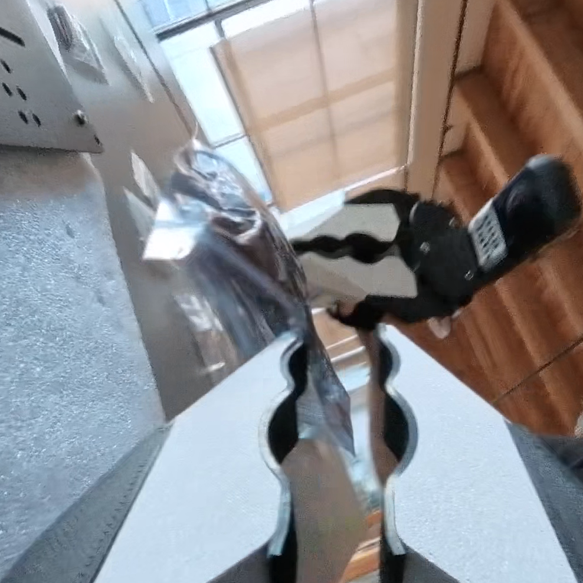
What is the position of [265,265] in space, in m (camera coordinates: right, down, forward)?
(-0.008, -0.007, 0.176)

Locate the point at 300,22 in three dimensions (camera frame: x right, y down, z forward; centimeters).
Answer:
(12.2, -203.5, 416.7)

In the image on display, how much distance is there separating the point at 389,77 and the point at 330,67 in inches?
25.18

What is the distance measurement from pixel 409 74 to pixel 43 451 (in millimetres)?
5328

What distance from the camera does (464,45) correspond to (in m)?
4.68

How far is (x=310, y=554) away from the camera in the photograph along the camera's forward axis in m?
0.33

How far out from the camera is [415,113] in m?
5.15

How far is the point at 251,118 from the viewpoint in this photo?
4.80 m

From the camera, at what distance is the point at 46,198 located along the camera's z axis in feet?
0.59

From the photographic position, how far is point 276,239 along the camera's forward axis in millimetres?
188

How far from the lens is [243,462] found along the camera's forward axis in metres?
0.08

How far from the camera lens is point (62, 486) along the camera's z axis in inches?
4.52

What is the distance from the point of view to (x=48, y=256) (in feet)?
0.53

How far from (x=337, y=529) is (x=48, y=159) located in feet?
1.50

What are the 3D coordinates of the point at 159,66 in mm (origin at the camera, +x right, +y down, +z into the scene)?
(-154, -264, 665)

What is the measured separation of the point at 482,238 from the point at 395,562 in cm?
29.6
